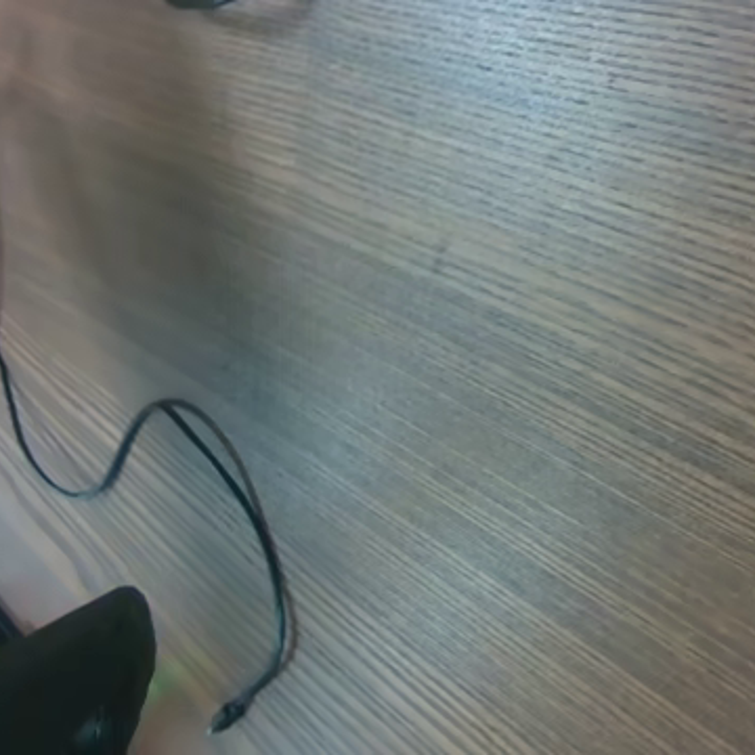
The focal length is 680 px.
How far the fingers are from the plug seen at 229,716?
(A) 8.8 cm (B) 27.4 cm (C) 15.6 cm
B
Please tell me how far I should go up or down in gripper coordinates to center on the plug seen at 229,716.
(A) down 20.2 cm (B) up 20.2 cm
A
